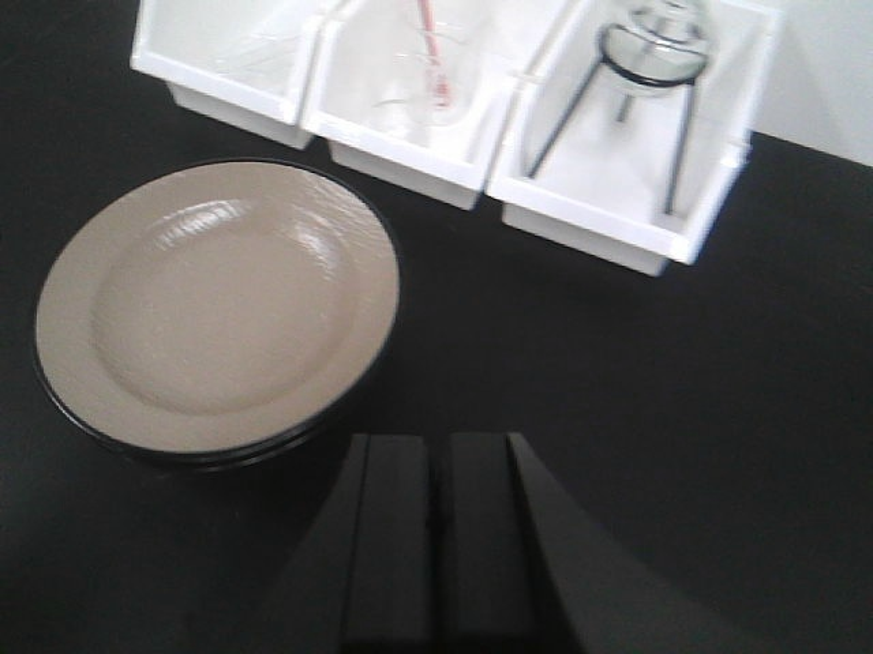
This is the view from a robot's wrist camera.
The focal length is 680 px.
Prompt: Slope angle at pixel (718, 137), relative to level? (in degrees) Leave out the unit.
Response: 78

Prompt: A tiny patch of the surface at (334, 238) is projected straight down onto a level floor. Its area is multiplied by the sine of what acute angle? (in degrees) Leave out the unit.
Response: 60

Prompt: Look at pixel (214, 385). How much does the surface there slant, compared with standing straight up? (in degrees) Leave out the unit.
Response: 81

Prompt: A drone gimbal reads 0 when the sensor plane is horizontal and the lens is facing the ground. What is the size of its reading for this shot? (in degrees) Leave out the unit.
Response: 32

